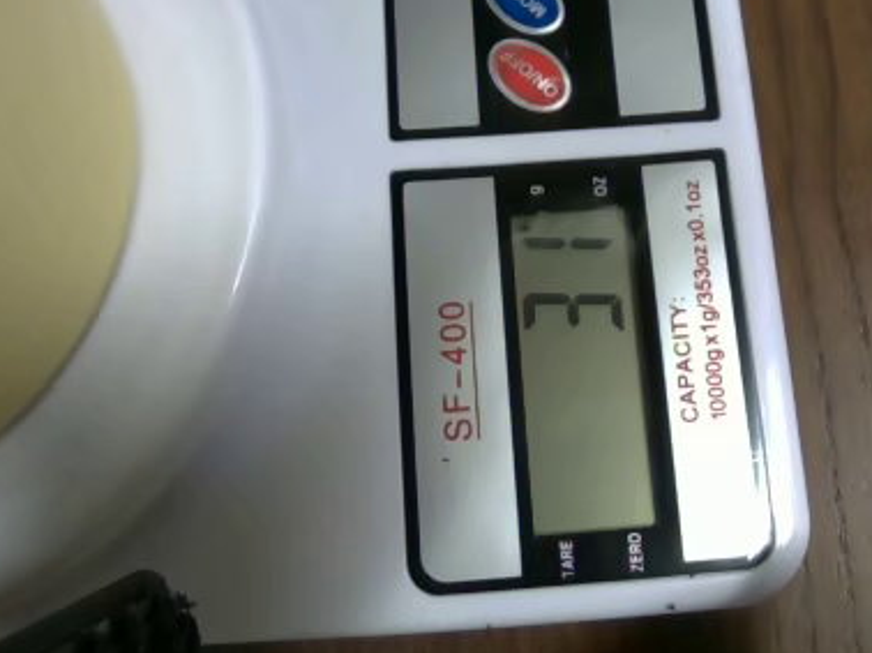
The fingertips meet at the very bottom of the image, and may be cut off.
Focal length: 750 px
Image up/down needed from the gripper axis for the blue button located at (524, 1) = Up
depth reading for the blue button located at (524, 1) = 13.1 cm
the blue button located at (524, 1) lateral offset from jaws = Left by 0.3 cm
